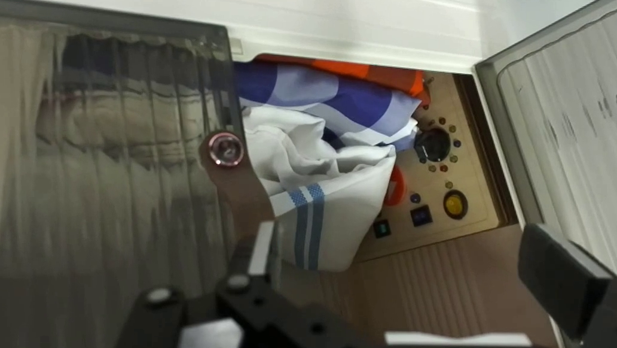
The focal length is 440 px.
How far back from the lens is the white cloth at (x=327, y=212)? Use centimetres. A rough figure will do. That's 37 cm.
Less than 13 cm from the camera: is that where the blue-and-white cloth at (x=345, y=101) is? No.
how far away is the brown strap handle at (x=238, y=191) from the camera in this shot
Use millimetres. Maybe 182 mm.
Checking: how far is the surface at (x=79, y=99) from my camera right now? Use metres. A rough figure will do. Close to 0.18 m.
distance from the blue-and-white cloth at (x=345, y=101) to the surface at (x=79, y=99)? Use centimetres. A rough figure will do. Somewhere around 17 cm.
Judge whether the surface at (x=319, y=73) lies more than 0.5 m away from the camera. No.
